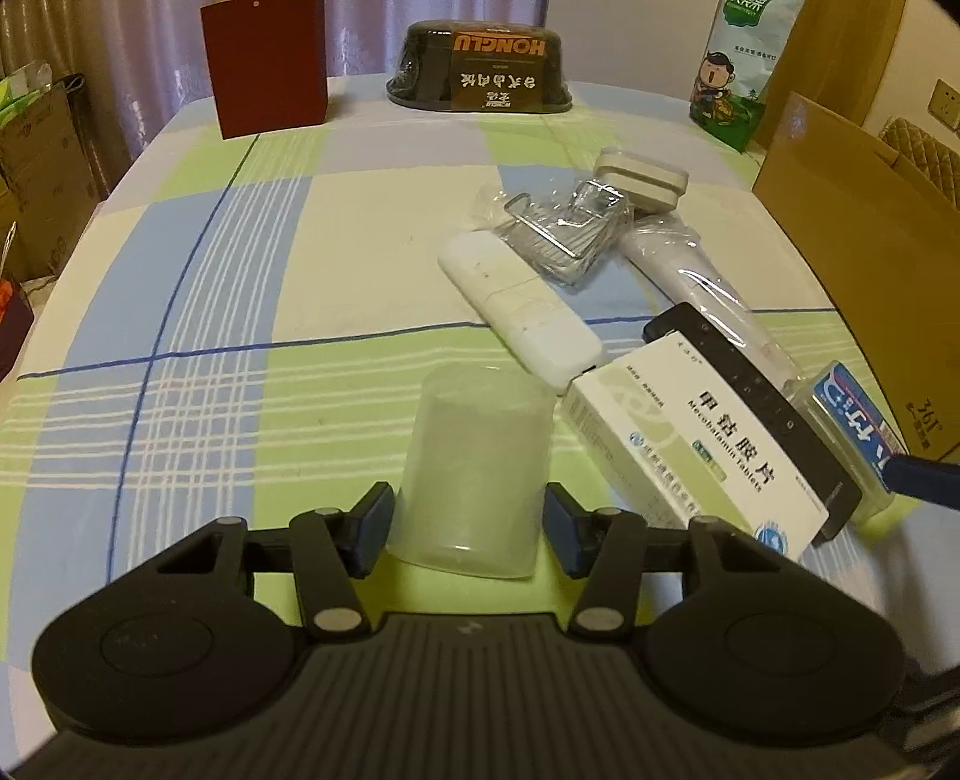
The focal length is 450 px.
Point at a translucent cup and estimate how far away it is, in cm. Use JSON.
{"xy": [474, 468], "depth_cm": 14.1}
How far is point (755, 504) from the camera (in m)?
0.148
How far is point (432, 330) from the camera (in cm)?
22.0
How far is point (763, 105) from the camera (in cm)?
38.2
